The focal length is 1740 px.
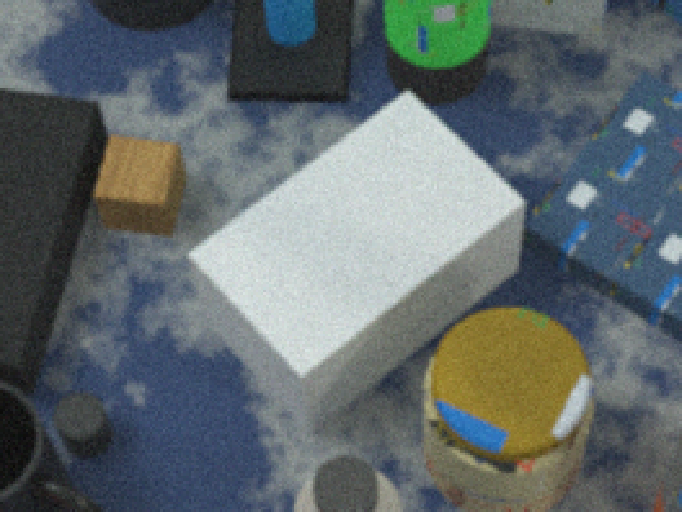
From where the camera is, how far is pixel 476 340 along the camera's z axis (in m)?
0.85

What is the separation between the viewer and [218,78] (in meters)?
1.04

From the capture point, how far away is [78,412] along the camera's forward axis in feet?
3.00

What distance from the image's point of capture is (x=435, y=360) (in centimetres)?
84.9

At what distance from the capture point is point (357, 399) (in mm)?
944

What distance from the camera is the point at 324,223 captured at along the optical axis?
0.91 metres

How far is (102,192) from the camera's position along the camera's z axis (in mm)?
963

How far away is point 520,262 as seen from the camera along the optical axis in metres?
0.98
